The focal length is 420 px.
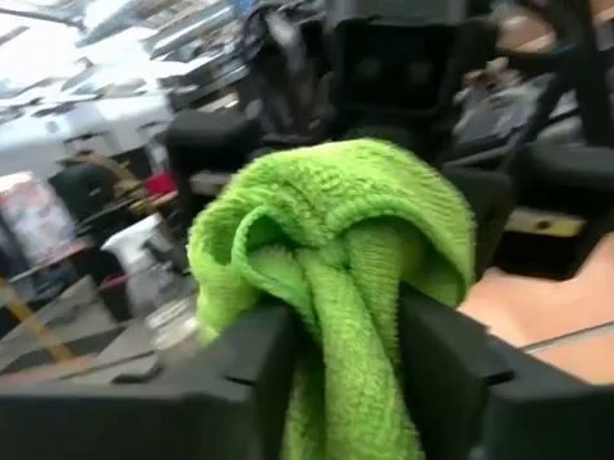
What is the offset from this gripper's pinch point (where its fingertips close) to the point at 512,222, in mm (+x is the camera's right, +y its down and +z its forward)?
(74, -23, 60)

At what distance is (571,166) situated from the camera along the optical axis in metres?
0.155

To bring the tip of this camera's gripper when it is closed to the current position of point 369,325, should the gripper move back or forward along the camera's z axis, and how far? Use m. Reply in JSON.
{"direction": "back", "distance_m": 0.024}

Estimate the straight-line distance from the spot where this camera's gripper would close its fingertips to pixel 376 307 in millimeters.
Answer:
22

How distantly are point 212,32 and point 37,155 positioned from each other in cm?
250.2

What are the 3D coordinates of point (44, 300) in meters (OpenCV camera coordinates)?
(-2.984, 0.805, 4.642)

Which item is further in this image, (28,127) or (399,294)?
(28,127)

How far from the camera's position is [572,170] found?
0.154m

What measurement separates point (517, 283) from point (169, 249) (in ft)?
1.592

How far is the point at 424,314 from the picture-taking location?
0.083 m

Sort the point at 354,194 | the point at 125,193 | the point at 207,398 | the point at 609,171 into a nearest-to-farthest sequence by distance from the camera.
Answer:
the point at 207,398, the point at 354,194, the point at 609,171, the point at 125,193

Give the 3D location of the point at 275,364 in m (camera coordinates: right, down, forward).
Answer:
(-0.005, 0.023, 0.071)

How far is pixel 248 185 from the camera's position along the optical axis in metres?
0.094

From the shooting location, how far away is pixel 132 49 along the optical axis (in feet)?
16.140

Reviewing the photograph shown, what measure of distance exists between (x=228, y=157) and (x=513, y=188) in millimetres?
117

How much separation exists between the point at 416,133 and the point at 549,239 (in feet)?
0.234

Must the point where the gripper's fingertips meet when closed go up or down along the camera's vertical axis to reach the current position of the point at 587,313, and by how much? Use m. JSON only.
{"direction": "down", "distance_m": 0.069}

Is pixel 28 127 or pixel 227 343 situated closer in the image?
pixel 227 343

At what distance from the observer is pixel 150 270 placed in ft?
1.928

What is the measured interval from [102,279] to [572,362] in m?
4.440

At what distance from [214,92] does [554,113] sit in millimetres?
5144

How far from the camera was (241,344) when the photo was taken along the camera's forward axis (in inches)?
2.76

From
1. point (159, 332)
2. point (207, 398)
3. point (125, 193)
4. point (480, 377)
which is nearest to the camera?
point (207, 398)

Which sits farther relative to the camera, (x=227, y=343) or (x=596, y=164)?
(x=596, y=164)

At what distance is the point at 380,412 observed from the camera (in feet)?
0.256

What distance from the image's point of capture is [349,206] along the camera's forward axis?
88 mm

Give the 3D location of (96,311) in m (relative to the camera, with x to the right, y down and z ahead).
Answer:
(-2.275, 0.877, 4.434)
